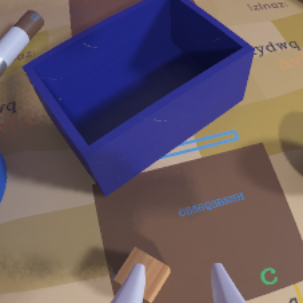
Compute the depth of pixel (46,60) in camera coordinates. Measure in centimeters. 21
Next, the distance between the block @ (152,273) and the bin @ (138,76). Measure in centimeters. 15
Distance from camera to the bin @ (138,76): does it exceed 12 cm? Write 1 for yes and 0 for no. 1
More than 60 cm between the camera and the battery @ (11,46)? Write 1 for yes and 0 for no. 0
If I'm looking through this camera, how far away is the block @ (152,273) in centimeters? 17
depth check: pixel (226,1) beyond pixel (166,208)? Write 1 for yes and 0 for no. 1
